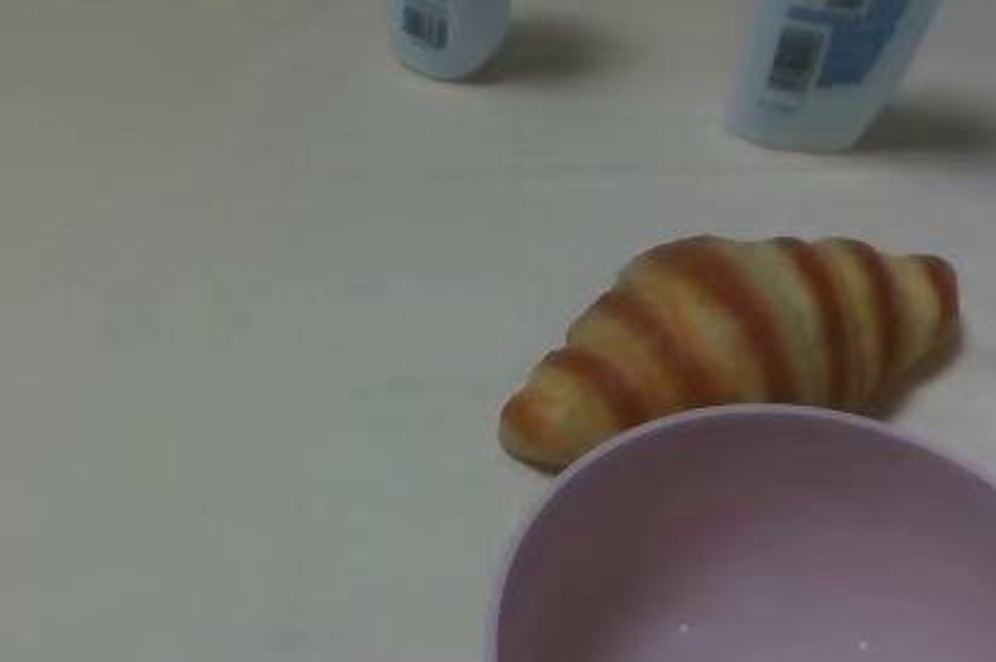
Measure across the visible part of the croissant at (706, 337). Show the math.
Real span ≈ 13.7 cm
Opposite edges: (530, 374), (956, 286)
Span in pixels = √((956 − 530)² + (374 − 286)²) = 435 px
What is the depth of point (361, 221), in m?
0.501
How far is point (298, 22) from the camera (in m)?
0.562
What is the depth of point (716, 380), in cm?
41.0
